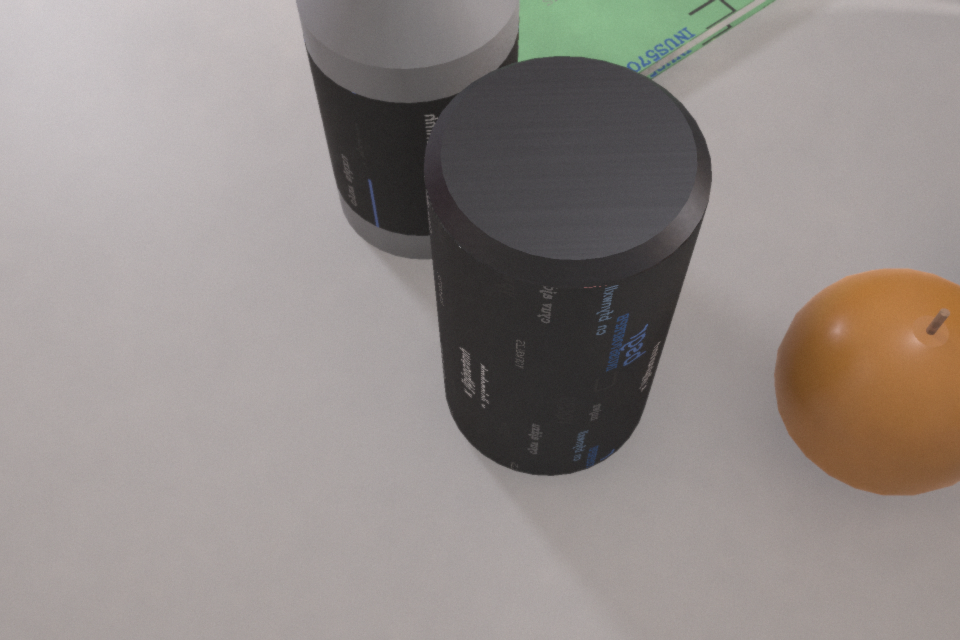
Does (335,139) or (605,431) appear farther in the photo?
(335,139)

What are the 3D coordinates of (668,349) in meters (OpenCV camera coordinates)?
(0.063, 0.010, 0.345)

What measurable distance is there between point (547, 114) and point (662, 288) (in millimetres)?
48

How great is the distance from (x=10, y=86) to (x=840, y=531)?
0.347 m

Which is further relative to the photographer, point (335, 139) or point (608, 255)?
point (335, 139)

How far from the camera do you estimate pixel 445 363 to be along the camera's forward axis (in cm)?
30.0

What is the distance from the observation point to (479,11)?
280mm

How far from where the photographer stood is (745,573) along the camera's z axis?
12.11 inches

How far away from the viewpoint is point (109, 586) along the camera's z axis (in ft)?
1.010

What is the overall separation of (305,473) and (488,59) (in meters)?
0.139

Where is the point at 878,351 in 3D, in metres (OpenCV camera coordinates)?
(0.107, 0.008, 0.277)

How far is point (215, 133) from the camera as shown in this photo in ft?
1.288

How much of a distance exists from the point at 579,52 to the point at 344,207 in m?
0.112

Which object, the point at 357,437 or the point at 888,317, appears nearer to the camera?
the point at 888,317

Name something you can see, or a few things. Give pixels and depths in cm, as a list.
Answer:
- can [559,253]: 21.9 cm

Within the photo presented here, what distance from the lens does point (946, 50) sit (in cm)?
40.9

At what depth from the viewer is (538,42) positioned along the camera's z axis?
0.400 meters

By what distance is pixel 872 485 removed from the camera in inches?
11.46
